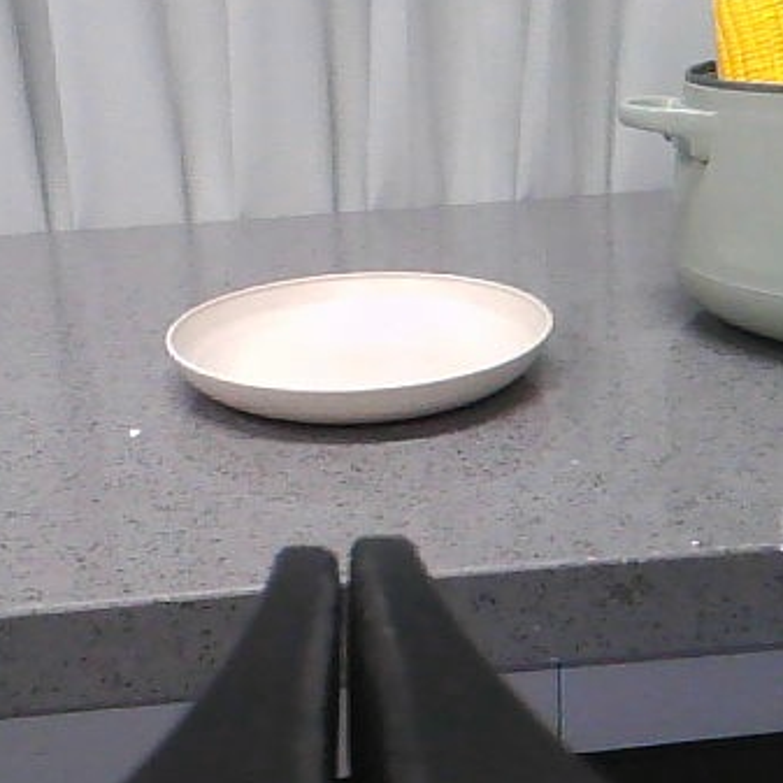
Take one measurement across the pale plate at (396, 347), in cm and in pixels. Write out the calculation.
Actual size ≈ 18.8 cm
Edges: (168, 347), (540, 347)
Size in pixels = 540 - 168 = 372 px
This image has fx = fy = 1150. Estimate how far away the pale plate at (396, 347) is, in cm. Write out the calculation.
Depth = focal length · actual size / size in pixels = 1150 · 18.8 / 372 = 58.1 cm
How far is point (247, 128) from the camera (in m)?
0.98
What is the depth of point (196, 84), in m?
0.99
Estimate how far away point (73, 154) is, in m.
0.98
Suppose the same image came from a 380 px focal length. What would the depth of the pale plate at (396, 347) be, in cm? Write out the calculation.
Depth = focal length · actual size / size in pixels = 380 · 18.8 / 372 = 19.2 cm
